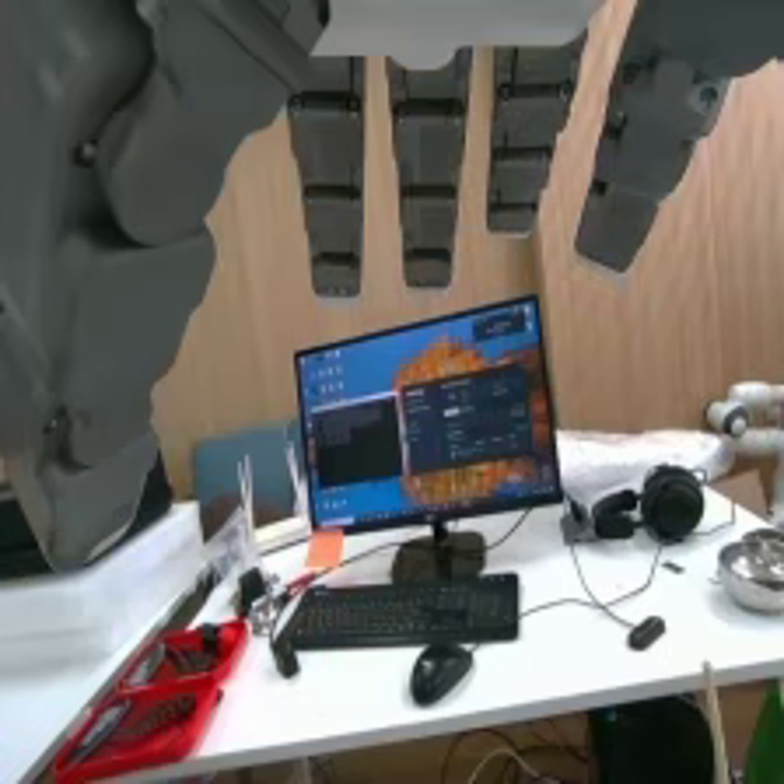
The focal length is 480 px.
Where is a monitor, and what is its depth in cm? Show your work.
Location: (435, 421)
Edge pixels: (305, 442), (551, 408)
Size in pixels = √((551 − 305)² + (442 − 408)²) = 248 px
True size ≈ 54.0 cm
Depth = focal length × true size ÷ size in pixels = 480 × 54.0 ÷ 248 = 104.5 cm
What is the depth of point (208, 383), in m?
2.84
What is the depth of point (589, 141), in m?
2.38
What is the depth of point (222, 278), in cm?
277.8
